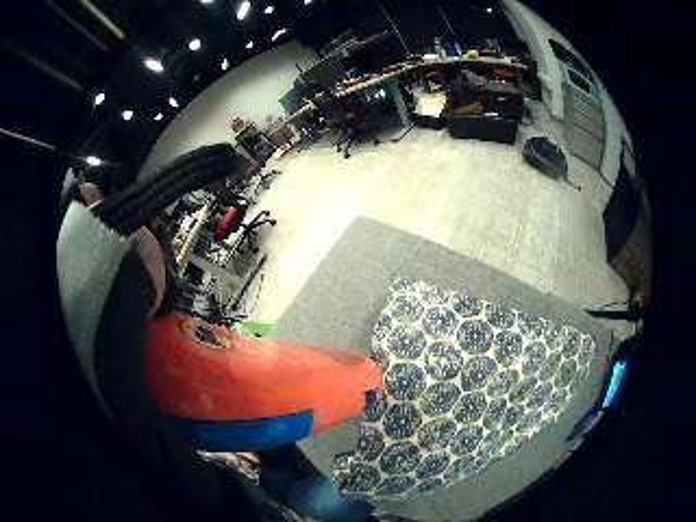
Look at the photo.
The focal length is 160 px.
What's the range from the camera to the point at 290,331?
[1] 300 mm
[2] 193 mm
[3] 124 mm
[1] 300 mm
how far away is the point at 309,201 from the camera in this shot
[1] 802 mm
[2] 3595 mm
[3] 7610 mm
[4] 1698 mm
[4] 1698 mm
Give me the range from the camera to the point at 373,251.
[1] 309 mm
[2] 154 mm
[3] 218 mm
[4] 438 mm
[1] 309 mm
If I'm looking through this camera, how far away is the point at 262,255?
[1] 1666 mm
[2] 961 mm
[1] 1666 mm
